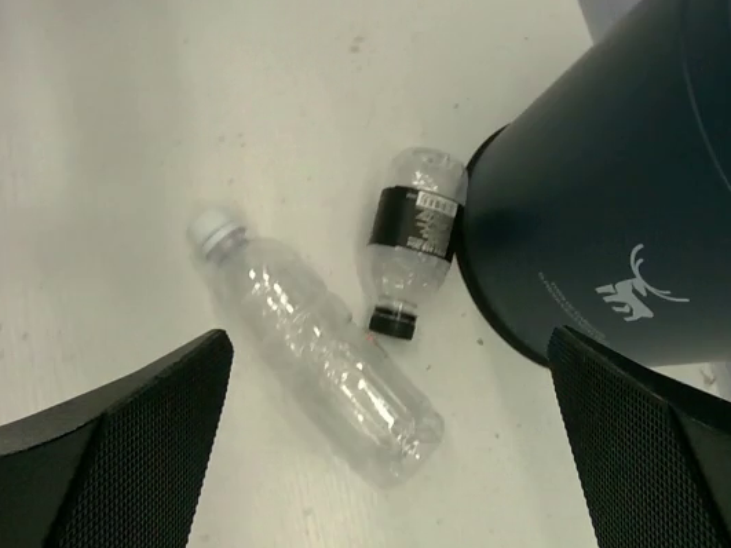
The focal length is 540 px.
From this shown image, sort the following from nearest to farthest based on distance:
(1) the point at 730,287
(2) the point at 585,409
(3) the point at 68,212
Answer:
(2) the point at 585,409 → (1) the point at 730,287 → (3) the point at 68,212

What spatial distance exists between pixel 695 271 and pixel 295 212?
0.876 feet

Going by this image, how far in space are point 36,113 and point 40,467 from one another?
0.387 meters

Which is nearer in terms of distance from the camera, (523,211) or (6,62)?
(523,211)

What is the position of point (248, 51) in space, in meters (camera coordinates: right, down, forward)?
(-0.091, -0.174, 0.423)

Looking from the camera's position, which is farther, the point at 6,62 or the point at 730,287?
the point at 6,62

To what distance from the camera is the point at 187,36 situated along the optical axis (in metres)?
0.416

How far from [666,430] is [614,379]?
20 millimetres

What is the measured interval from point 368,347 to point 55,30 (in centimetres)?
32.1

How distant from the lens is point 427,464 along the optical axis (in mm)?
386

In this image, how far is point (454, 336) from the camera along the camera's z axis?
41.0 centimetres

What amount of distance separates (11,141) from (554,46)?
1.466ft

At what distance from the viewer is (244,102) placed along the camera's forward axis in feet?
1.360

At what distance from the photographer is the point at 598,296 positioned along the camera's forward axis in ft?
0.973

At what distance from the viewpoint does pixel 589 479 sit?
0.389 ft

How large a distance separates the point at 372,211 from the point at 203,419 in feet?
0.995

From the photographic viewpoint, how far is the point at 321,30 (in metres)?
0.441

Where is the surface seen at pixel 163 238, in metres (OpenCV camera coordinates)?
(-0.140, -0.024, 0.382)

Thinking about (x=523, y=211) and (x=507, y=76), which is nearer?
(x=523, y=211)

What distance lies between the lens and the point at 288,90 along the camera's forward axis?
424 millimetres

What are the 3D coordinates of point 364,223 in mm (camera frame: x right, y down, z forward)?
(-1, -38, 414)

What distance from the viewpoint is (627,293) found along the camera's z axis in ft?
0.904

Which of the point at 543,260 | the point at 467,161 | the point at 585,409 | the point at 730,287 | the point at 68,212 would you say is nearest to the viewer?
the point at 585,409
